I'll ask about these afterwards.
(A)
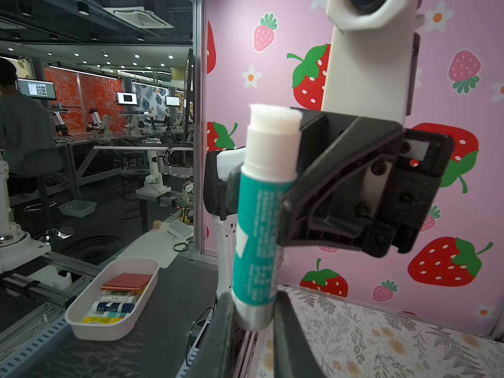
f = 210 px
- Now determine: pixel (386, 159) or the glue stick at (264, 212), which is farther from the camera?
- pixel (386, 159)
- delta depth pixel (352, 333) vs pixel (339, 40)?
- It's 481 millimetres deeper.
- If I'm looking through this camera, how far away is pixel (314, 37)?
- Around 599 millimetres.
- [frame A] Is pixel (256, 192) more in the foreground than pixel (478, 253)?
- Yes
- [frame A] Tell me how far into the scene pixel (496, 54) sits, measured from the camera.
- It's 506 millimetres away.
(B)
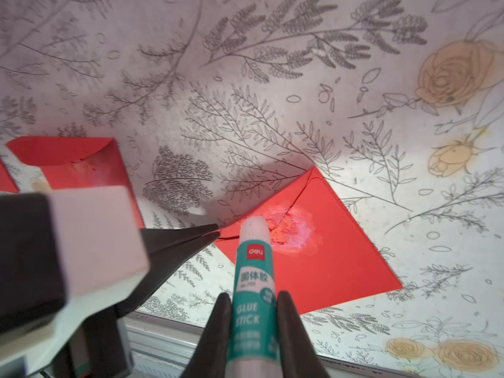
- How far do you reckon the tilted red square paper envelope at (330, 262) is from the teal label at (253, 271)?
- approx 115 millimetres
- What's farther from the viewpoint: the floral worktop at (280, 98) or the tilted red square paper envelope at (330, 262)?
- The tilted red square paper envelope is more distant.
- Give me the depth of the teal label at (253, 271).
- Depth: 91 millimetres.
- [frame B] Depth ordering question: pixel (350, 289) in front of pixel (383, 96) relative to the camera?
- No
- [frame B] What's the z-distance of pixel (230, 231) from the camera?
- Approximately 184 millimetres.
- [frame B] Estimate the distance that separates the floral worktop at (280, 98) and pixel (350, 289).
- Close to 168 millimetres.
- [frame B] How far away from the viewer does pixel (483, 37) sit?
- 94 millimetres from the camera.
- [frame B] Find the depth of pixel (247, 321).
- Close to 76 millimetres.
